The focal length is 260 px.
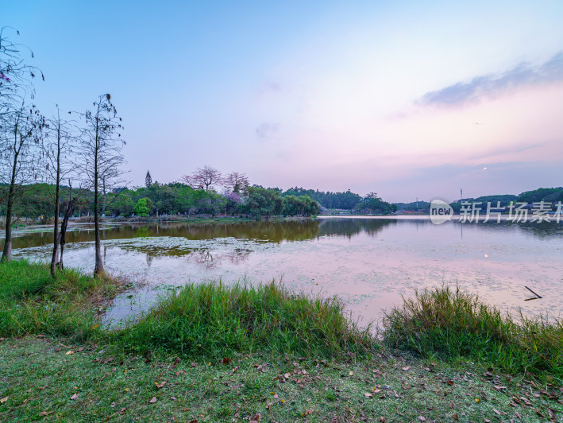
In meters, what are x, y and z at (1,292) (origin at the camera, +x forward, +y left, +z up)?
(6.17, 6.53, -1.89)

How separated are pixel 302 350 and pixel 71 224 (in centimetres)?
4796

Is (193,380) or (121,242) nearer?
(193,380)

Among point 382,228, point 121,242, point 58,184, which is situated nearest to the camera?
point 58,184

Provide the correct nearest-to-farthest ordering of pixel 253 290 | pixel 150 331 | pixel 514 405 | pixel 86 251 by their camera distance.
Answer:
pixel 514 405
pixel 150 331
pixel 253 290
pixel 86 251

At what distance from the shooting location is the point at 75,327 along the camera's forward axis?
4857 millimetres

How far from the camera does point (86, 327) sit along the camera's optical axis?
187 inches

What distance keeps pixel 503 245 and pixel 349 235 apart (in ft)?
37.7

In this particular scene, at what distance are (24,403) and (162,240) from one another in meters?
19.1

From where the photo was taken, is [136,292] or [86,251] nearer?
[136,292]

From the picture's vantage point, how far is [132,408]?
2839mm

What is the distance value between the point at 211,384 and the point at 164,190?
181ft

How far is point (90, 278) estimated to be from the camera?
321 inches

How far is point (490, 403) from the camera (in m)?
2.94

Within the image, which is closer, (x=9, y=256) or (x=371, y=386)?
(x=371, y=386)

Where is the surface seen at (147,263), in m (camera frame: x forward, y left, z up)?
(12.19, 6.26, -2.45)

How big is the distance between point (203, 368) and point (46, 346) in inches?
106

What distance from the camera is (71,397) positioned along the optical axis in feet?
9.69

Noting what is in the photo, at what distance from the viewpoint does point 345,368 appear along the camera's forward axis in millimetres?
3865

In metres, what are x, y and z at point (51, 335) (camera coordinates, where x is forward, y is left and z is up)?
(4.69, 4.09, -2.22)

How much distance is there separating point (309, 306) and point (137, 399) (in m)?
3.19

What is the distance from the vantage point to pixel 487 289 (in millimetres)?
8108

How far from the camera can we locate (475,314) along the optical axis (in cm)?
472
